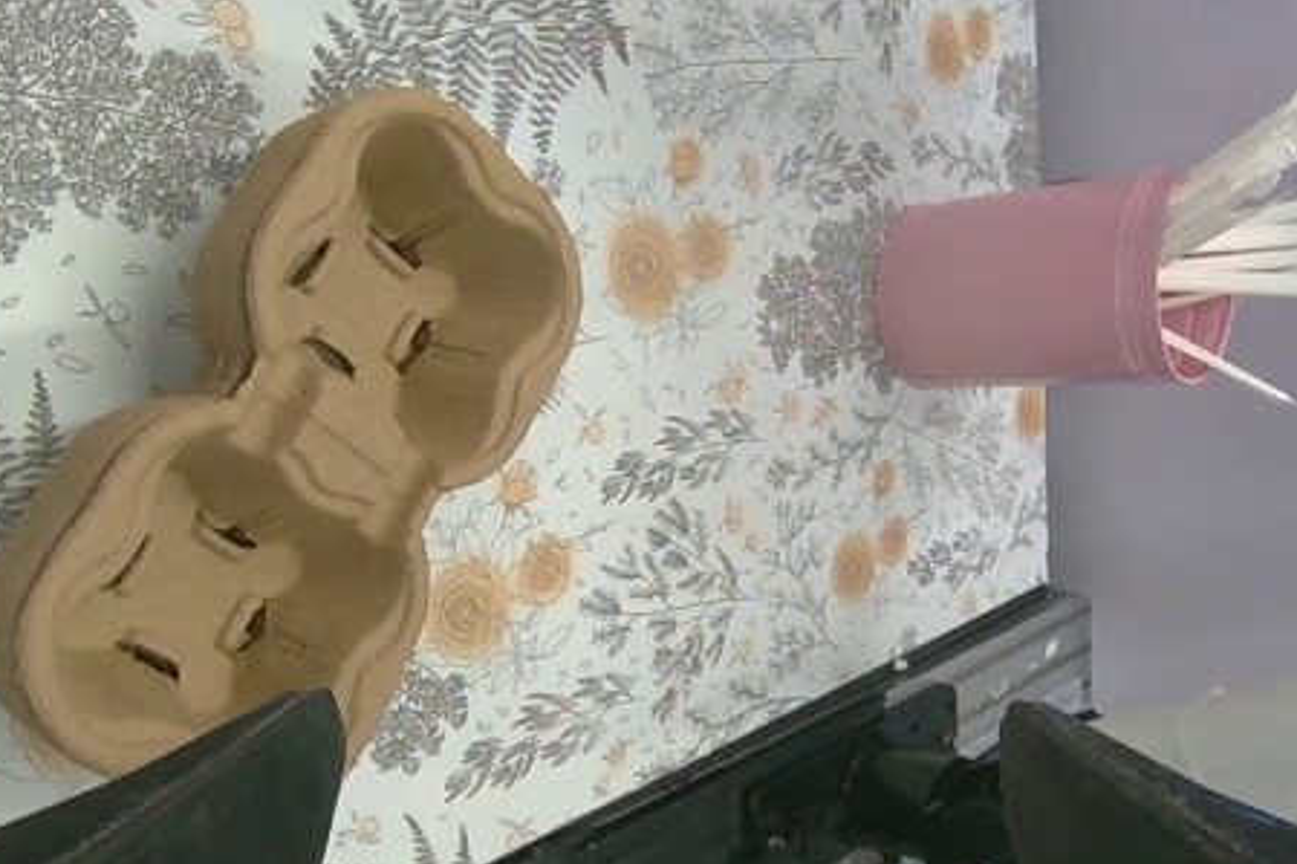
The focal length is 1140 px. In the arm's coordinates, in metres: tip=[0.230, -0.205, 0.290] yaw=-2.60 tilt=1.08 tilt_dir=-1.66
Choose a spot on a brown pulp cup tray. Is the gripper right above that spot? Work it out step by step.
Brown pulp cup tray: at (215, 559)
Going straight down, the gripper lands at: (88, 608)
Gap right in the image ≈ 0.050 m
Gap up in the image ≈ 0.008 m
Image right, in the arm's axes = (cos(yaw), sin(yaw)) = (cos(-2.60), sin(-2.60)) = (-0.857, -0.516)
Image up, in the arm's axes = (-sin(yaw), cos(yaw)) = (0.516, -0.857)
Move = gap right · image right + gap up · image up = 0.050 · (-0.857, -0.516) + 0.008 · (0.516, -0.857) = (-0.039, -0.033) m
Goal = tip + move = (0.230, -0.205) + (-0.039, -0.033) = (0.191, -0.238) m
Distance to move = √((-0.039)² + (-0.033)²) = 0.051 m
Lined up (within 0.02 m)? 0.051 ≥ 0.02, so no
